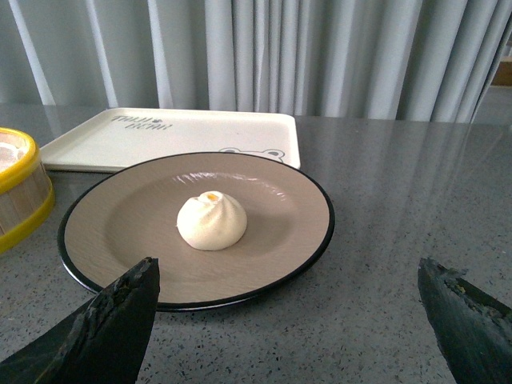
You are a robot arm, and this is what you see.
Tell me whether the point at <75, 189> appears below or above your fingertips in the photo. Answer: In the photo, the point at <75, 189> is above the fingertips.
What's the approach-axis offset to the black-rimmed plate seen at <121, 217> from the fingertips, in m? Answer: Approx. 0.163 metres.
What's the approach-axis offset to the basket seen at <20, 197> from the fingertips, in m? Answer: Approx. 0.184 metres.
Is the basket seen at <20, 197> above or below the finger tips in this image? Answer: In the image, the basket seen at <20, 197> is above the finger tips.
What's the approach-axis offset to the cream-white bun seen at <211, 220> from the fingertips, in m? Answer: Approx. 0.134 metres.
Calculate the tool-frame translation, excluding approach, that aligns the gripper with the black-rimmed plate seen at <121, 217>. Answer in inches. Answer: The in-plane displacement from the gripper axis to the black-rimmed plate seen at <121, 217> amounts to 5.2 inches to the left and 3.6 inches down.
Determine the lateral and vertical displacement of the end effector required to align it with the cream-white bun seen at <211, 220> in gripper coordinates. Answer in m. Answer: The sideways and vertical offset from the gripper's axis to the cream-white bun seen at <211, 220> is 0.044 metres to the left and 0.074 metres down.
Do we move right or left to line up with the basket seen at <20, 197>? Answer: Going by the photo, left.
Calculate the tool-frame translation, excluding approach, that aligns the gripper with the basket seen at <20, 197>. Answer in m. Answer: The in-plane displacement from the gripper axis to the basket seen at <20, 197> amounts to 0.235 metres to the left and 0.083 metres down.
